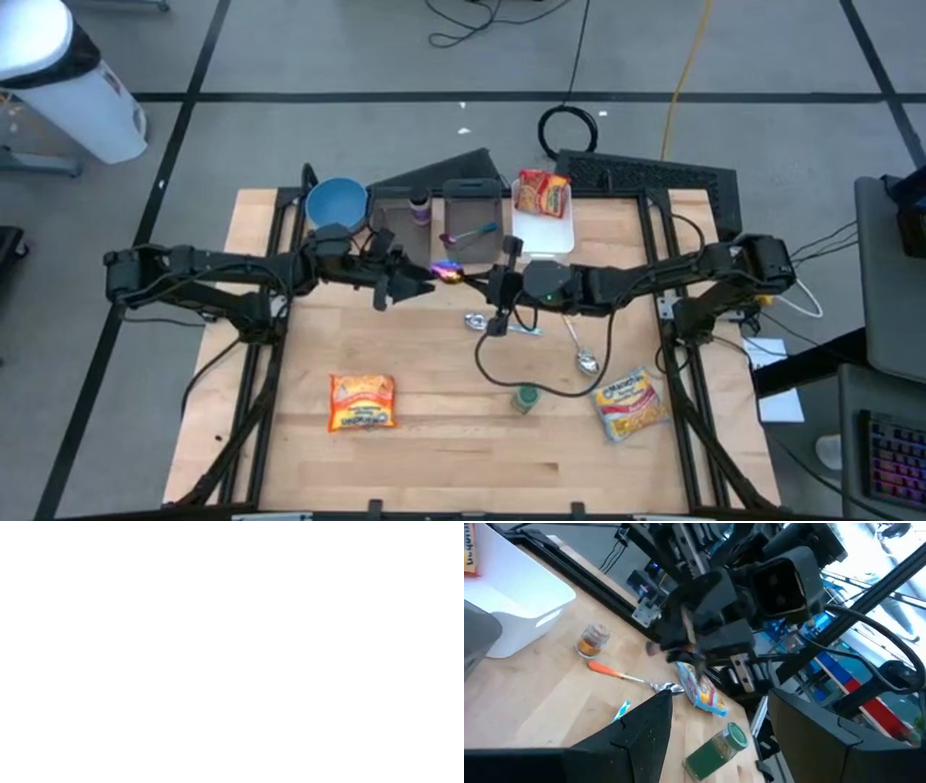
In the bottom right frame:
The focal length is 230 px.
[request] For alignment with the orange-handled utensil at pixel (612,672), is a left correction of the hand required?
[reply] yes
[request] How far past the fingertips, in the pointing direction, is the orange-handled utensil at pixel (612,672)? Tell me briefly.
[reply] Roughly 11.4 inches.
